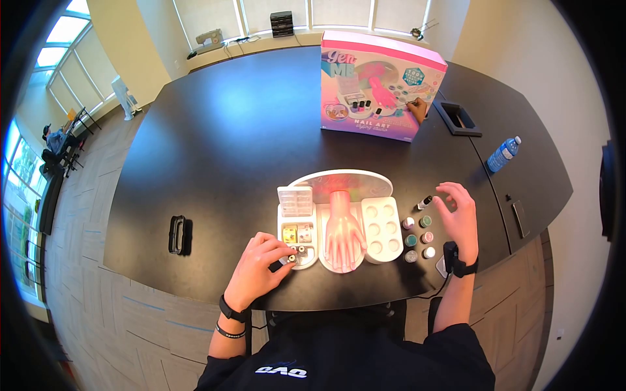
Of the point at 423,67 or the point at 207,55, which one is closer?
the point at 423,67

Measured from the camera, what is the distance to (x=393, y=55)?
35.0 cm

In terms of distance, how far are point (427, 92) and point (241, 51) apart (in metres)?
2.383

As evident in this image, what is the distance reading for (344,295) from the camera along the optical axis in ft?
1.372

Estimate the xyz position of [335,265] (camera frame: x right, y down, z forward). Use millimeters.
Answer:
(52, 151, 388)

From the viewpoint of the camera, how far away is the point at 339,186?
0.446 metres

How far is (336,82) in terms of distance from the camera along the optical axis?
45.4 centimetres

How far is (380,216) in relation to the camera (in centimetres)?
44.9

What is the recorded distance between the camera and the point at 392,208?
45.5 cm

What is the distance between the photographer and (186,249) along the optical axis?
1.521 ft

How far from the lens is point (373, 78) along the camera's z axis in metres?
0.421

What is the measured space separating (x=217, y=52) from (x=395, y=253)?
2725 mm

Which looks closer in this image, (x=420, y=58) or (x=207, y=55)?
(x=420, y=58)

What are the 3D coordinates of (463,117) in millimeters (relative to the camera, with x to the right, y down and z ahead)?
(724, -348, 692)

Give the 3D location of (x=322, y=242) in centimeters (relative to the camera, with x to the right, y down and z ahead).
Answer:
(3.0, 11.6, 44.3)

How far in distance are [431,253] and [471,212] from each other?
0.191 meters

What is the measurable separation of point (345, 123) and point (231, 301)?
55.6 centimetres

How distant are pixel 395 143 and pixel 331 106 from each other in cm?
25.1

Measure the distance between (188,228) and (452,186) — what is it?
67.0cm

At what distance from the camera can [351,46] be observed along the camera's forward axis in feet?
1.173
